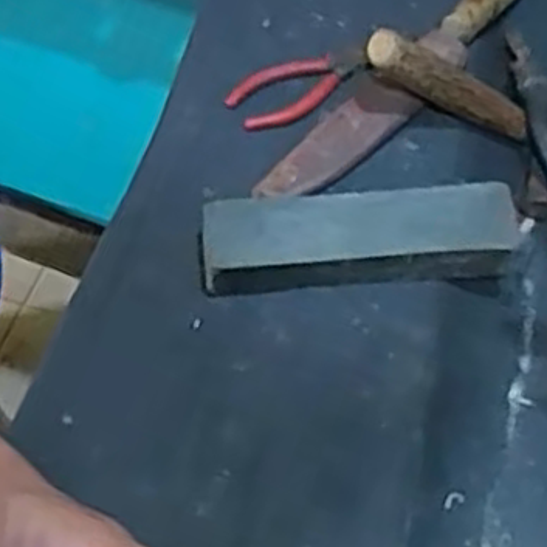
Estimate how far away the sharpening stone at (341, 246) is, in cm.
65.2
